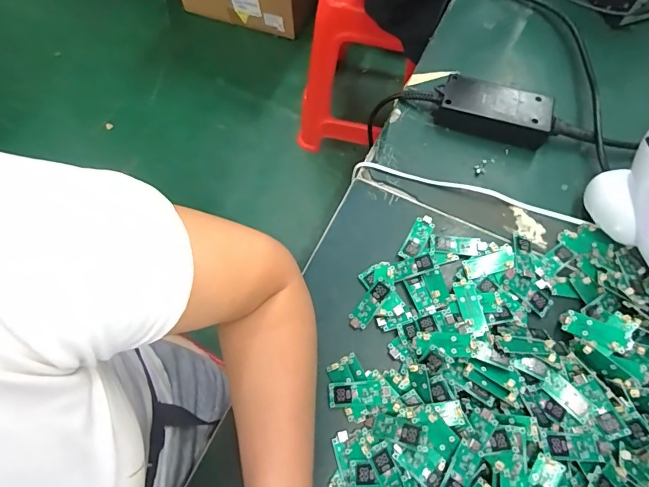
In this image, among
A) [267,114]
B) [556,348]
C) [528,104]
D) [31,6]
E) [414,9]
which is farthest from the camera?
[31,6]

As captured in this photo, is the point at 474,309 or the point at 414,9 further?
the point at 414,9

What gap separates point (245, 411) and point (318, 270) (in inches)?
5.85

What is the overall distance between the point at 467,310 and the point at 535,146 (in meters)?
0.210

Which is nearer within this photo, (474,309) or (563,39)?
(474,309)

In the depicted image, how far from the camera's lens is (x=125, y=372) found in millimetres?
379

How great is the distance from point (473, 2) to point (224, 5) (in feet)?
3.896

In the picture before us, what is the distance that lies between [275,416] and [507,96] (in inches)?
15.24

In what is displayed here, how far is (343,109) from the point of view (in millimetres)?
1376

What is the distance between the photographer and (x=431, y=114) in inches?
18.68

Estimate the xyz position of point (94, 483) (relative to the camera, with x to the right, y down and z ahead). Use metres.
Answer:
(-0.113, 0.118, 0.205)

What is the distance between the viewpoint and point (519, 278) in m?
0.381

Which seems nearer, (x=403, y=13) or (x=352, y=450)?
(x=352, y=450)

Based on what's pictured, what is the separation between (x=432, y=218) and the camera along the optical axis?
0.417 m

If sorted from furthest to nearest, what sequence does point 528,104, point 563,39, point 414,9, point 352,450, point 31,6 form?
point 31,6
point 414,9
point 563,39
point 528,104
point 352,450

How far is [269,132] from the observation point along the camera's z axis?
1.361m

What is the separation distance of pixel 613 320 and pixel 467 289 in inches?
4.86

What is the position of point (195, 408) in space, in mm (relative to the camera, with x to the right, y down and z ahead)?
(-147, 188, 476)

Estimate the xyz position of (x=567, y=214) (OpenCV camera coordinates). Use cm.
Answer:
(24.5, -2.9, 41.8)

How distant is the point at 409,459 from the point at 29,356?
0.896ft

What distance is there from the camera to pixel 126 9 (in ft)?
5.484

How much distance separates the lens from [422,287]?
386mm

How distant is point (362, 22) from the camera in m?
0.942
